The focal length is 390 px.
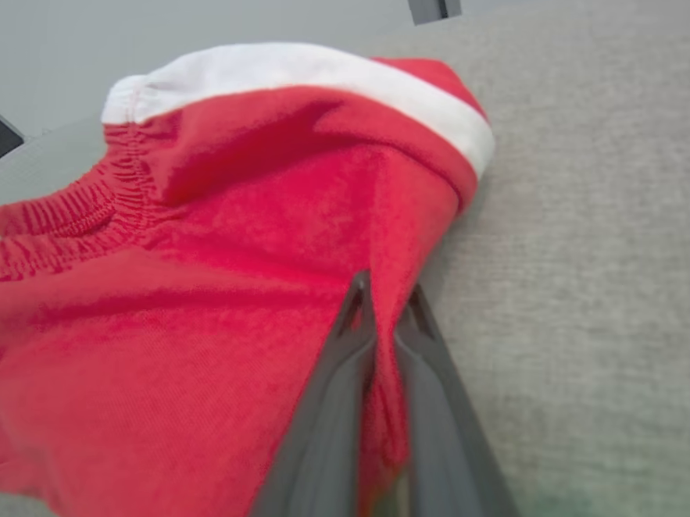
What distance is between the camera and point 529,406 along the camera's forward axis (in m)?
0.08

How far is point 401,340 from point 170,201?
0.10m

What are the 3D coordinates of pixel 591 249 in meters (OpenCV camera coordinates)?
(0.063, -0.002, 0.091)

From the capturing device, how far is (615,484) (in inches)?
2.49

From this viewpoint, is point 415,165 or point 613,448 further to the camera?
point 415,165

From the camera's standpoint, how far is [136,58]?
2.238 ft

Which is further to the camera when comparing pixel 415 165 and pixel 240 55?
pixel 240 55

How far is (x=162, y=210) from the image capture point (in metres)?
0.14

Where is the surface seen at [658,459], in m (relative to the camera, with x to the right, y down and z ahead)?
(0.058, 0.037, 0.062)

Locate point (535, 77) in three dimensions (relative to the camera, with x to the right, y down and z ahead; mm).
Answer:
(76, -73, 144)

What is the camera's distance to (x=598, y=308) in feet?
0.27

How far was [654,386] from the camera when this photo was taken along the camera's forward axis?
0.07 m

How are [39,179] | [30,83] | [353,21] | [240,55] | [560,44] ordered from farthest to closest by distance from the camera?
[30,83]
[353,21]
[39,179]
[560,44]
[240,55]

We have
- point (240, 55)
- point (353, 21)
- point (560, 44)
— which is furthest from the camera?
point (353, 21)

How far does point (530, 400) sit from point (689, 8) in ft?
0.59

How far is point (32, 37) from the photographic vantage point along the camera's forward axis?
70.4 centimetres

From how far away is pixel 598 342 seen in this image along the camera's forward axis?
0.256 feet

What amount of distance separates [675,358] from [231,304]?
11.4cm

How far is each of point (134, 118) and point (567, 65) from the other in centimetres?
16.0

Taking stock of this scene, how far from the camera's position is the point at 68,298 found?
0.450 feet

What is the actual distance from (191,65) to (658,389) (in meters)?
0.15

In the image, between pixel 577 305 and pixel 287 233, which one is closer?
pixel 577 305

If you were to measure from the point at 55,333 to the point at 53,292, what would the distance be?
0.01 metres
